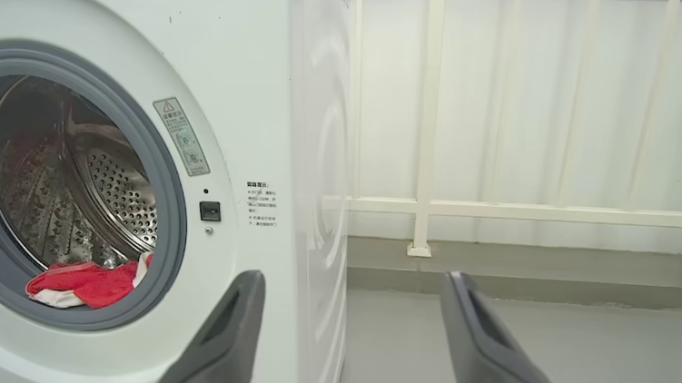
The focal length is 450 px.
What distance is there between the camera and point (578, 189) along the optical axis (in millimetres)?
1231

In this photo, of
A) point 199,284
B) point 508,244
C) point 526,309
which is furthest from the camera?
point 508,244

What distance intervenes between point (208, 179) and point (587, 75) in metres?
1.053

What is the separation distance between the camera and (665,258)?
4.060ft

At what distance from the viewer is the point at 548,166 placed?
1220 millimetres

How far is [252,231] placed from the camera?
0.437 meters

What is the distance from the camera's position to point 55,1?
0.413m

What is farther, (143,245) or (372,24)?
(372,24)

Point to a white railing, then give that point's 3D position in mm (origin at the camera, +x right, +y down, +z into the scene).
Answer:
[575, 212], at (629, 57, 1189)

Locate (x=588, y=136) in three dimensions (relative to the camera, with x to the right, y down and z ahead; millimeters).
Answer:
(662, -148, 1194)

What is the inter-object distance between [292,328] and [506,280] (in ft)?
2.769

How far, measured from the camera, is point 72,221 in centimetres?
78.9

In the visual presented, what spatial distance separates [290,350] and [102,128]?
0.570 metres

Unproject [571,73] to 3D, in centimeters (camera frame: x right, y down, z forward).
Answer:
(59.5, -30.6, 115.3)

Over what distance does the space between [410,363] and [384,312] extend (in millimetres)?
201

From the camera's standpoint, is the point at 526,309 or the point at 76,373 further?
the point at 526,309

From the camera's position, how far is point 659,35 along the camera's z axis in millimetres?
1109

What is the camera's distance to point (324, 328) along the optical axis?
25.08 inches
